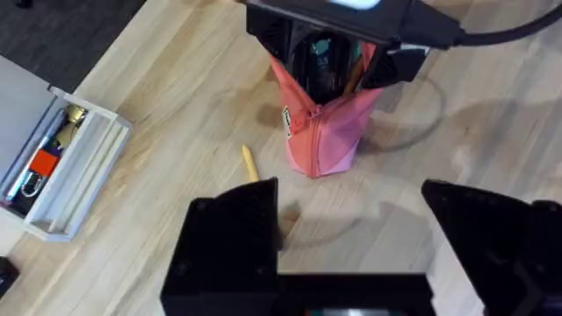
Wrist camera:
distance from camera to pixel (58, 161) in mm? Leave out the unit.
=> 438
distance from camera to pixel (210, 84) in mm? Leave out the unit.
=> 472
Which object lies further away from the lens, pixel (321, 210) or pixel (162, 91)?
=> pixel (162, 91)
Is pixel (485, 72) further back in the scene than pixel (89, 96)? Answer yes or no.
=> No.
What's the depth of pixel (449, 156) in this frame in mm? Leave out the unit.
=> 394
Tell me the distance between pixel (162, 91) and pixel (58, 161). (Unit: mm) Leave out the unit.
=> 169
